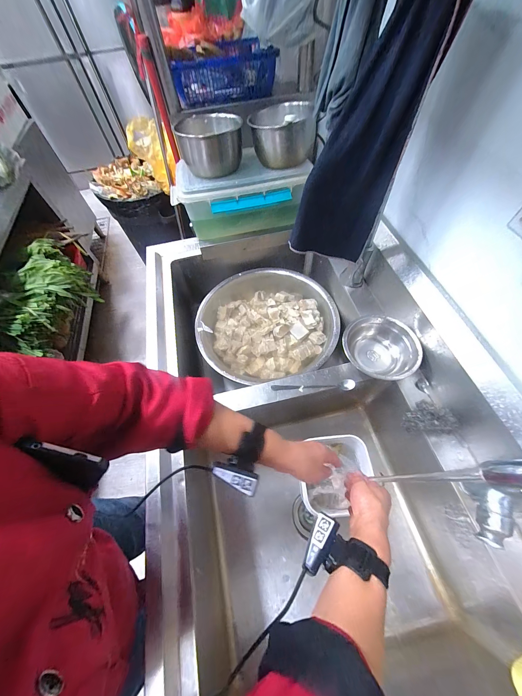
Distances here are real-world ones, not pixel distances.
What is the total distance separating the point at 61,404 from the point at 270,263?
85.9 cm

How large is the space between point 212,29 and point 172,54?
0.397 meters

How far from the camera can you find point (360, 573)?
284 mm

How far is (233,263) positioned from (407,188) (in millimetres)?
575

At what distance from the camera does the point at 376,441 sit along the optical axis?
0.748 m

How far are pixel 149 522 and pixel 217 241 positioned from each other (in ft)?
2.603

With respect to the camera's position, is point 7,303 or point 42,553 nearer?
point 42,553

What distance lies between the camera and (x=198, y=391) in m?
0.353

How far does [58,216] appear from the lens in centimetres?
146.7

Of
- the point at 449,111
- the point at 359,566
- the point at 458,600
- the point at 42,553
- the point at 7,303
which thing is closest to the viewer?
the point at 42,553

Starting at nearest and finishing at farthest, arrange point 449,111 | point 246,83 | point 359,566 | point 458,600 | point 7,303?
point 359,566 → point 449,111 → point 458,600 → point 246,83 → point 7,303

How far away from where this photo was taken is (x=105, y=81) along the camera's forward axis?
5.841 ft

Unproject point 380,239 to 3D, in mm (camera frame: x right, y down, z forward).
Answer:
(321, -293, 665)

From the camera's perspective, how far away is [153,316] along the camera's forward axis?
106.0 cm

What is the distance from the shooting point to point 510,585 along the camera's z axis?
424mm

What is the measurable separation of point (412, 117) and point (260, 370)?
0.638 m

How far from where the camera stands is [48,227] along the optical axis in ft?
4.949

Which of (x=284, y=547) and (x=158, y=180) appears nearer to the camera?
(x=284, y=547)

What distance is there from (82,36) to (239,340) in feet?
7.654

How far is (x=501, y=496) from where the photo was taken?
1.314ft

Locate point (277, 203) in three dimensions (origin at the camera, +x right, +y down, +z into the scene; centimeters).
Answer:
(5.4, -46.1, 78.8)

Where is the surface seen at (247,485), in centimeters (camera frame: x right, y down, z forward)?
(-2.0, 19.6, 35.3)

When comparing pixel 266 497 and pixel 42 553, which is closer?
pixel 42 553
